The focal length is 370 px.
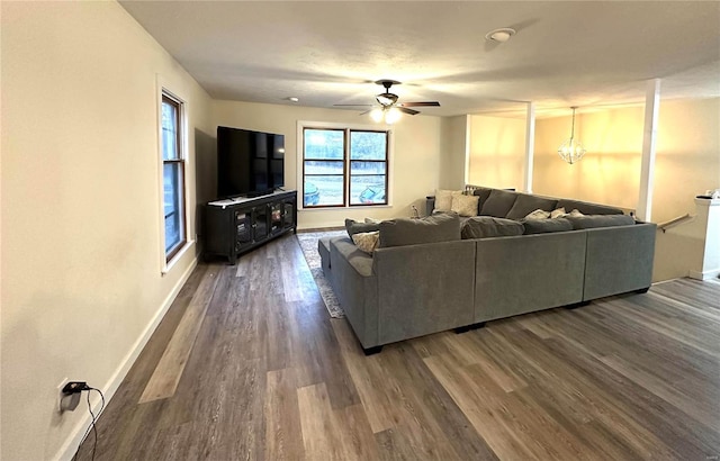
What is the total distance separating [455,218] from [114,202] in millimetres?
2353

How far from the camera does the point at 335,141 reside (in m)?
7.27

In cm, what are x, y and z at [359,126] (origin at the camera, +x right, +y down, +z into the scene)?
(-1, -208, 732)

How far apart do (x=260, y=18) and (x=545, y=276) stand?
3083 mm

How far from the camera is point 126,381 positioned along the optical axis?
7.54ft

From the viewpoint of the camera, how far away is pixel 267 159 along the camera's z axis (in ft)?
19.5

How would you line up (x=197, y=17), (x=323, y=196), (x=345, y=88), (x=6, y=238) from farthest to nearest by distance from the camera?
(x=323, y=196) > (x=345, y=88) > (x=197, y=17) > (x=6, y=238)

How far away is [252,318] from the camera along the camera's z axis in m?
3.21

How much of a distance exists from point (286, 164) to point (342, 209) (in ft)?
4.71

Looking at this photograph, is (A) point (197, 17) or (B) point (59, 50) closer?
(B) point (59, 50)

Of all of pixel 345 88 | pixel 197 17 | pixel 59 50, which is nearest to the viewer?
pixel 59 50

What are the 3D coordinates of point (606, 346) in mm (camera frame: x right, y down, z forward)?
(1875, 884, 2781)

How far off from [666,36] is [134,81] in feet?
12.9

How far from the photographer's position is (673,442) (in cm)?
183

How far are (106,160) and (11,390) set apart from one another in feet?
4.25

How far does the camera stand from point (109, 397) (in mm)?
2113

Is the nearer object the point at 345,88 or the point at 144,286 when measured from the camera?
the point at 144,286

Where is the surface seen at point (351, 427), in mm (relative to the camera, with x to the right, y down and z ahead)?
(-45, 1045, 1938)

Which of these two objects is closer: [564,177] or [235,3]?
[235,3]

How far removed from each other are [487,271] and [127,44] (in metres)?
3.10

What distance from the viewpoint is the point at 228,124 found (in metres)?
6.35

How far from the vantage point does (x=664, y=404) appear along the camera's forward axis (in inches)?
83.5

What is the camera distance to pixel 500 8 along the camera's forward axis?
2.32 metres
